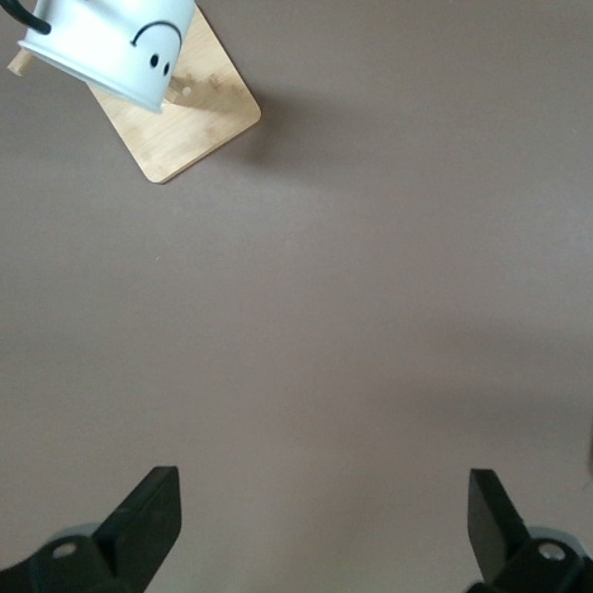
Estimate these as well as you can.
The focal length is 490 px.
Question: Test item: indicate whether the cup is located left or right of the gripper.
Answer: Left

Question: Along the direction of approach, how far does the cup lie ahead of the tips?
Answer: 0.172 m

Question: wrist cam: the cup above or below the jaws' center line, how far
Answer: 0.220 m up

